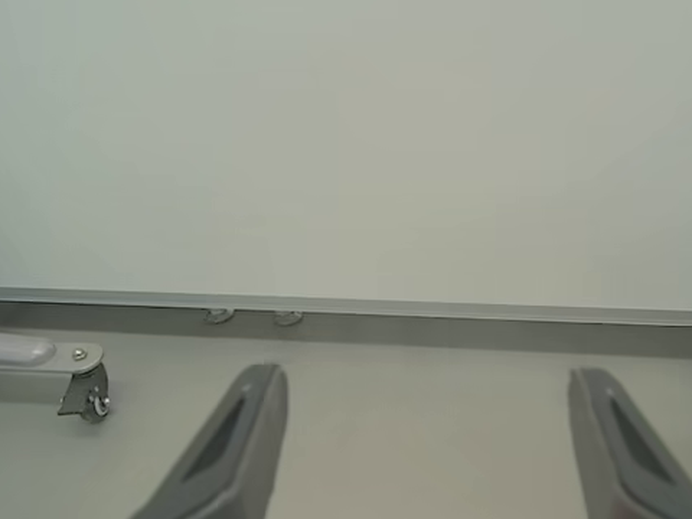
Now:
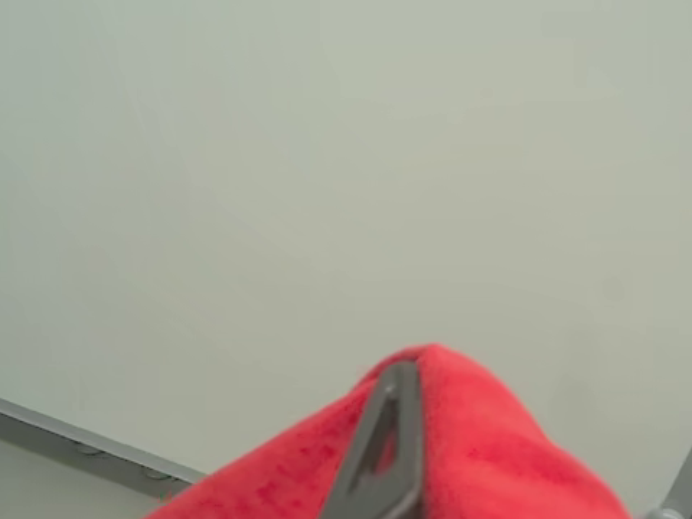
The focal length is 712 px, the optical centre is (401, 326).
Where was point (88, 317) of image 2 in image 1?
[172, 179]
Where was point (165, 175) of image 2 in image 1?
out of view
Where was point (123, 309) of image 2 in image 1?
[201, 157]
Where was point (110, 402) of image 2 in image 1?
[222, 258]
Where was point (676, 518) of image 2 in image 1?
out of view
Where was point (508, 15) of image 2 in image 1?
out of view
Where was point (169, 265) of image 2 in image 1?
[230, 93]
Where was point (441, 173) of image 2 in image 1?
out of view
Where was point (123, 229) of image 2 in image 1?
[172, 71]
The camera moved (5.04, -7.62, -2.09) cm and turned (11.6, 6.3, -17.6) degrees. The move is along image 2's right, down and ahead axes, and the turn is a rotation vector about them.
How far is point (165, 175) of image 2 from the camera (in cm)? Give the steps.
Same point in image 1: out of view, so can't triangulate
Depth by eye ≈ 68.7 cm
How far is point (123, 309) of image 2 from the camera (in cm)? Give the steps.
Same point in image 1: (201, 157)
Lens distortion: small
Without the rotation = (201, 157) rotated by (-11.6, -6.3, 17.6) degrees = (163, 235)
Disparity in y = 235 - 309 = -74 px
Pixels from centre = 235 - 326 = -91 px
Depth = (focal length · move down - pixels from centre · move ahead) / disparity = (712 · (-7.62) - (-91) · (-2.09)) / (-74) = (-5425.44 - 190.19) / (-74) = -5615.63 / (-74) = 75.9 cm
